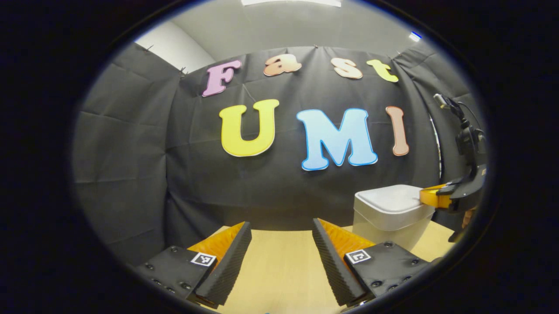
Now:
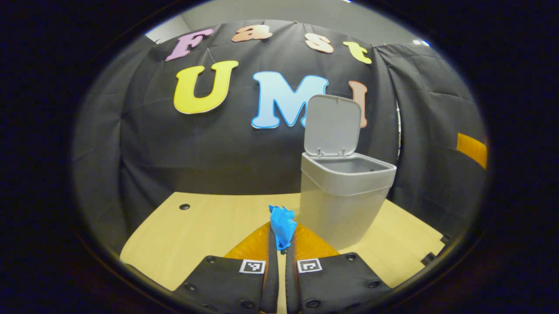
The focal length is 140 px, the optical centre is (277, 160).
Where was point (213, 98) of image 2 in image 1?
[261, 141]
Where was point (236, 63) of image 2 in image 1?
[277, 101]
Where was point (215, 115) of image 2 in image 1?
[265, 158]
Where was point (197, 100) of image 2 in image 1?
[245, 143]
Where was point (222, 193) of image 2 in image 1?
[272, 230]
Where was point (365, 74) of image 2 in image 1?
[397, 94]
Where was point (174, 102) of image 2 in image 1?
[222, 143]
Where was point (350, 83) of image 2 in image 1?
[387, 109]
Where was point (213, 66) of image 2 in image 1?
[255, 106]
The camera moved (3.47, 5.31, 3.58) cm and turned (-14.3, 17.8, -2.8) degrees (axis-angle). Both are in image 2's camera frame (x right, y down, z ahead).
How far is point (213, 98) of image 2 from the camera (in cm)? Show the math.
Same point in image 1: (261, 141)
Lens distortion: too large to triangulate
Depth by eye ≈ 58.7 cm
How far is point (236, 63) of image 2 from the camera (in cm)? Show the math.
Same point in image 1: (277, 101)
Lens distortion: too large to triangulate
Depth by eye ≈ 55.4 cm
